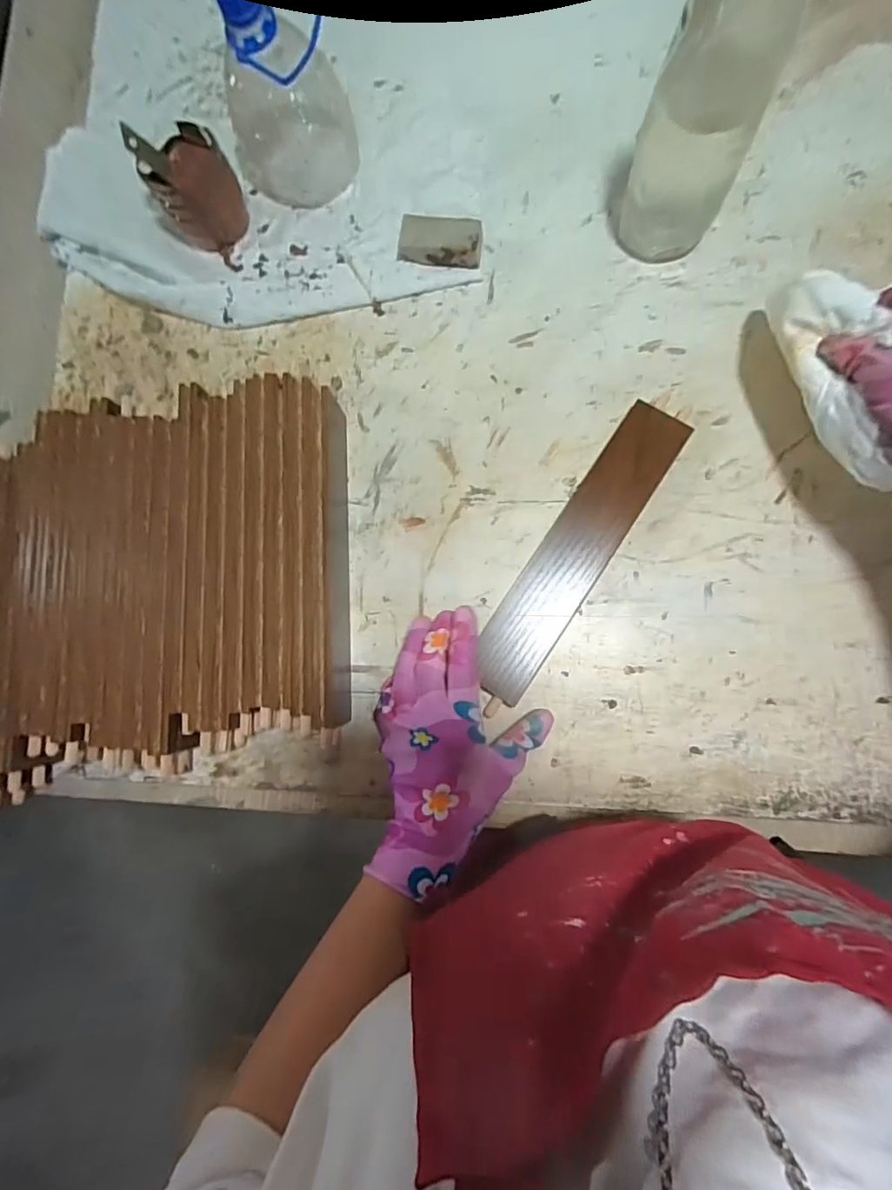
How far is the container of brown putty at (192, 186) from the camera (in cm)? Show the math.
Endpoints: (120, 123), (235, 268)
Actual size ≈ 15.9 cm
Size in the image = √((235 - 120)² + (268 - 123)²) = 185 px
Focal length ≈ 520 px
Distance = focal length × actual size / size in the image = 520 × 15.9 / 185 = 44.7 cm
